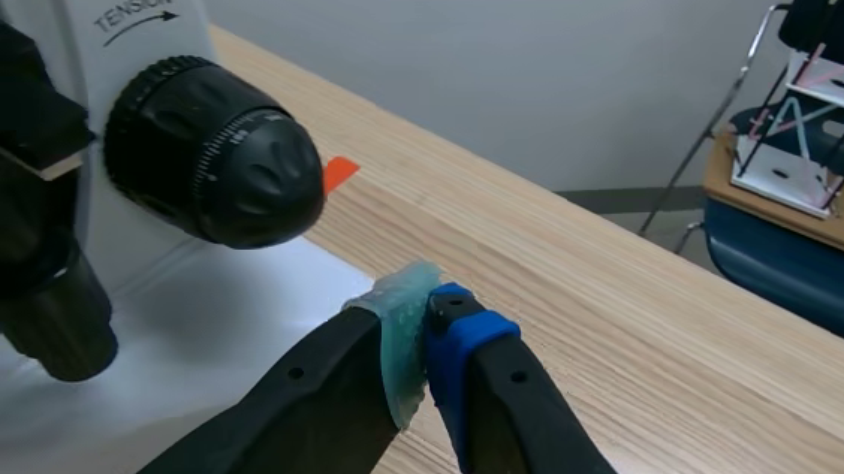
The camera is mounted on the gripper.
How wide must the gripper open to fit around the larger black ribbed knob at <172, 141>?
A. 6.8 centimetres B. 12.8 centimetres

A

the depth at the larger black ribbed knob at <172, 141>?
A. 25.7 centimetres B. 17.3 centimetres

B

